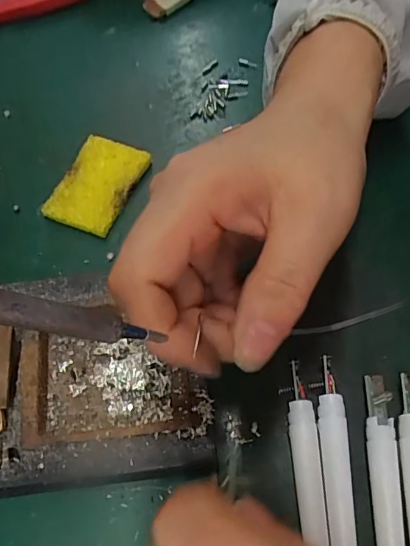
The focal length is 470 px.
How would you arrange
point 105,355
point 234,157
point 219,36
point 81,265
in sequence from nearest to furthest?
point 234,157 < point 105,355 < point 81,265 < point 219,36

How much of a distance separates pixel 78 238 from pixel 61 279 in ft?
0.114

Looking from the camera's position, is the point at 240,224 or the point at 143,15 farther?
the point at 143,15

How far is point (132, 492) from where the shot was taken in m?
0.186

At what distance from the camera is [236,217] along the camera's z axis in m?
0.164

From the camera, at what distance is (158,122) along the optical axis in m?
0.304

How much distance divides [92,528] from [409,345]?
0.536ft

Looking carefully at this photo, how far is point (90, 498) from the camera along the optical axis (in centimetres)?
18.6

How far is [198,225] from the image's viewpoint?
0.157 metres

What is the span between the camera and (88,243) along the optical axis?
0.844 ft

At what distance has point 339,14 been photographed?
22.3 cm

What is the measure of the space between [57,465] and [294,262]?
0.127 metres

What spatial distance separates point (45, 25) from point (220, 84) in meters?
0.136

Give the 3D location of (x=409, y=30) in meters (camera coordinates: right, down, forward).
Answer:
(0.088, -0.100, 0.233)

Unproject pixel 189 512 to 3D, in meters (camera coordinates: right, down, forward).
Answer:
(-0.004, 0.060, 0.105)

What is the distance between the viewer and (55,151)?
0.301m

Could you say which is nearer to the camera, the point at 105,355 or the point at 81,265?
the point at 105,355

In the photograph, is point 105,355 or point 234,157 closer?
point 234,157

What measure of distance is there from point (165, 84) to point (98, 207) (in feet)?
0.325

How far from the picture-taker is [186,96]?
30.9 cm

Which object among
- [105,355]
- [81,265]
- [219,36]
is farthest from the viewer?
[219,36]

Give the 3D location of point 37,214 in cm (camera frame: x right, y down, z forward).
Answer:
(-9.3, -2.8, 27.0)

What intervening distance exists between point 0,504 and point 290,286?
6.13 inches
